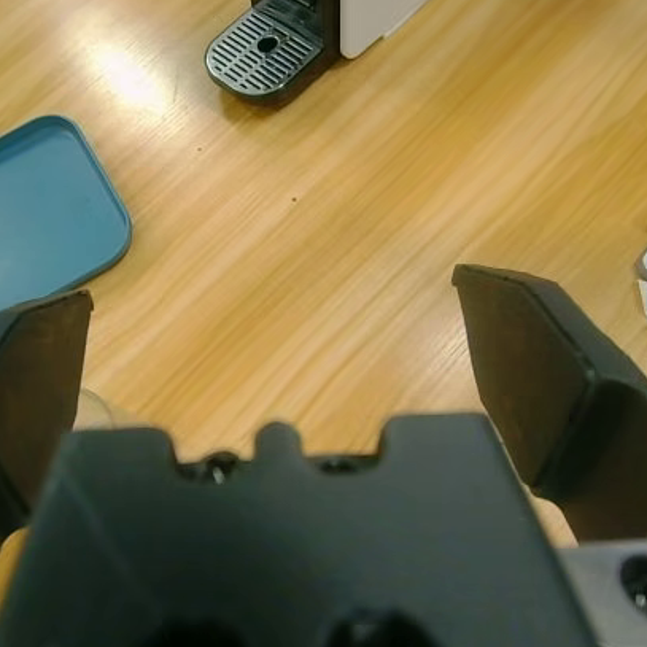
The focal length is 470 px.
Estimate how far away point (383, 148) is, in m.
0.380
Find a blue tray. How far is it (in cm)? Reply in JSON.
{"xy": [21, 218], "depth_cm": 40.1}
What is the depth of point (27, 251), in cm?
38.8
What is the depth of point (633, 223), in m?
0.334
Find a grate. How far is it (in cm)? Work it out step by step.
Position in the image: (258, 54)
Edges: (227, 86), (286, 27)
Size in the image = sqrt((286 - 227)**2 + (86 - 27)**2) = 83 px
Physical size ~ 7.3 cm
Distance = focal length * physical size / size in the image = 470 * 7.3 / 83 = 41.3 cm
